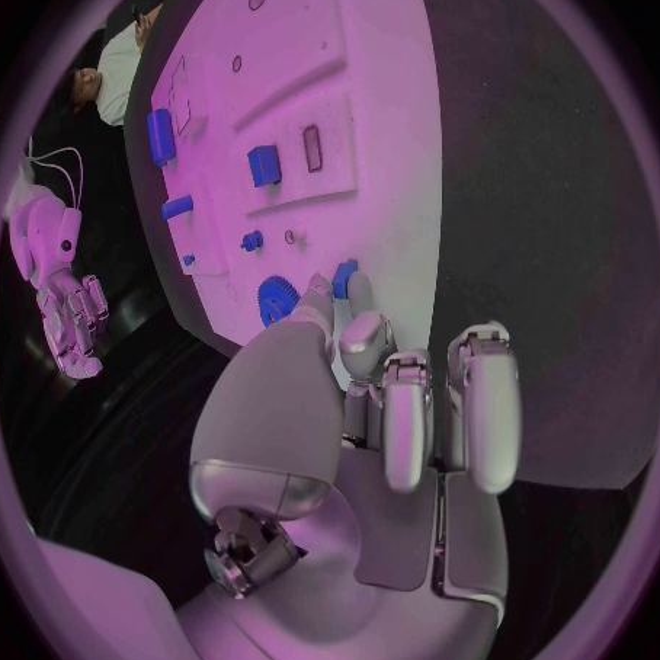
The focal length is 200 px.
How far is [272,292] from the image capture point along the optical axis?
0.189 m

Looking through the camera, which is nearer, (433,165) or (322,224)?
(433,165)

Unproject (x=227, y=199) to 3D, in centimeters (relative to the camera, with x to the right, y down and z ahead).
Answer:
(-11.0, -11.1, 17.8)

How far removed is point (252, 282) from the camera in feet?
0.724

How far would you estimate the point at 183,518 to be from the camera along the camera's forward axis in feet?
1.218

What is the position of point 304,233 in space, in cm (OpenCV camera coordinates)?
(-2.0, -6.2, 15.1)

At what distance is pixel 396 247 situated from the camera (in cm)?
12.3

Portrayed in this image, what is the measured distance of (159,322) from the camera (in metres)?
0.957

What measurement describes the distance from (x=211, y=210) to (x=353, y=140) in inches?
7.15

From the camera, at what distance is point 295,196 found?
0.133m

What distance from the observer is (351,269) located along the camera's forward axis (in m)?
0.136

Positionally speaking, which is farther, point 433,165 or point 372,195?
point 372,195

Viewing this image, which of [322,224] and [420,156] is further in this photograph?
[322,224]

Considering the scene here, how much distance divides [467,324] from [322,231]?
0.398 feet

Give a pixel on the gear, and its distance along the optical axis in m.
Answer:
(278, 294), 0.187 m

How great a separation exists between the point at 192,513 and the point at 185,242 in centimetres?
57.0

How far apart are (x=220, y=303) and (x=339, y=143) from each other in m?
0.267

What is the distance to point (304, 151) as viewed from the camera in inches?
4.44
